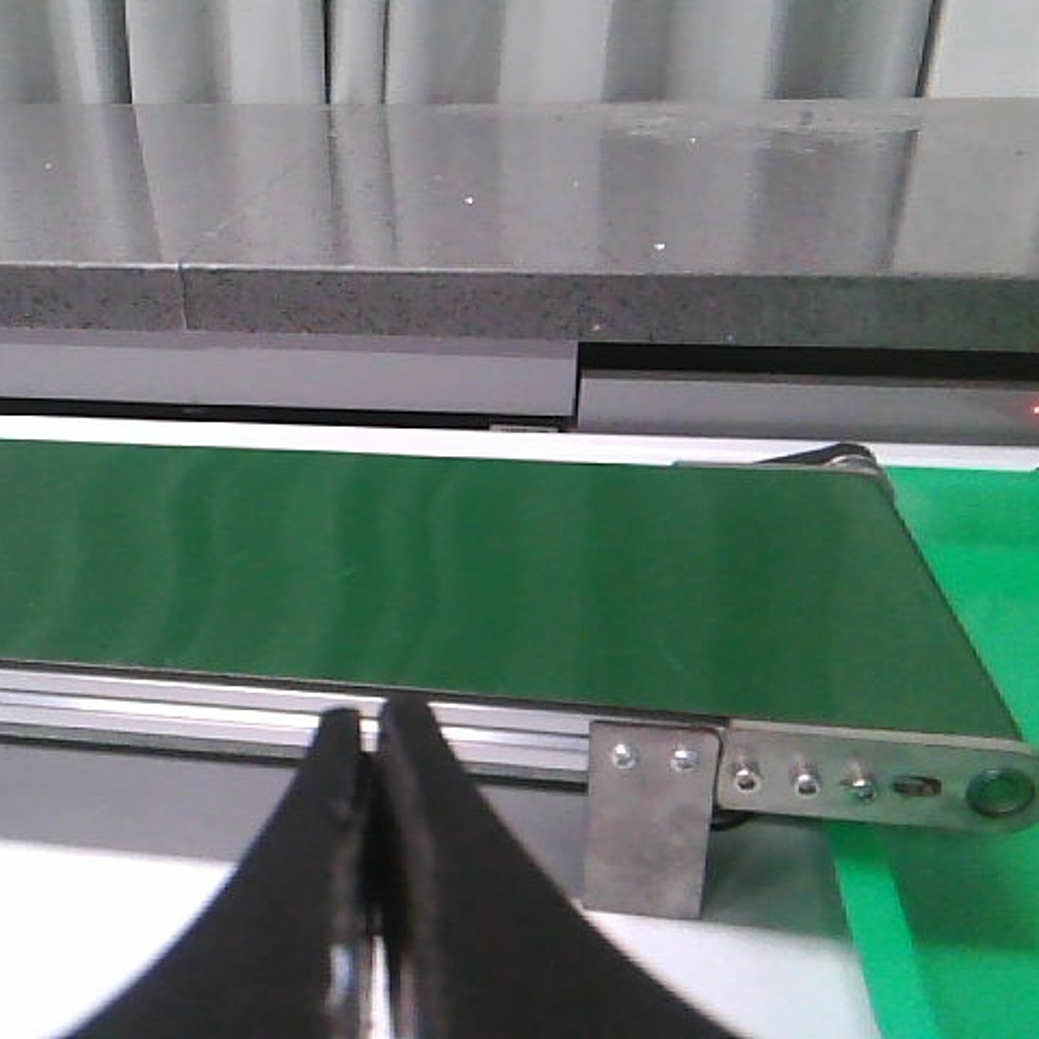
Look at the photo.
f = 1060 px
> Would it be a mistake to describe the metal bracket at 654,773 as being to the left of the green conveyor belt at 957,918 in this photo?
no
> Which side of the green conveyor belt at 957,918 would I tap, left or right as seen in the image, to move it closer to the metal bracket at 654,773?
right
